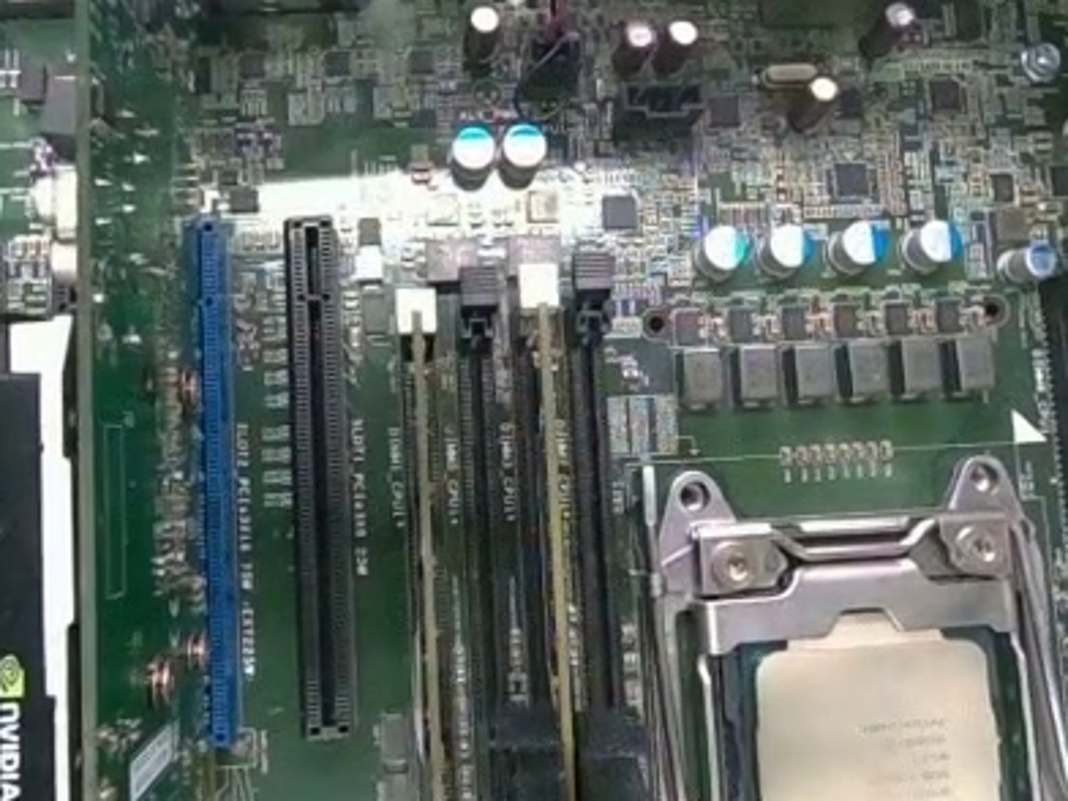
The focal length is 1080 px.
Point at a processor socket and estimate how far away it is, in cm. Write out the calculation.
Location: (870, 723)
Endpoints: (656, 696), (1059, 683)
Size in pixels = √((1059 − 656)² + (696 − 683)²) = 403 px
True size ≈ 7.5 cm
Depth = focal length × true size / size in pixels = 1080 × 7.5 / 403 = 20.1 cm
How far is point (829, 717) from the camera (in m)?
0.190
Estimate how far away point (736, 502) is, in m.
0.199
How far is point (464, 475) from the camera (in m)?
0.195
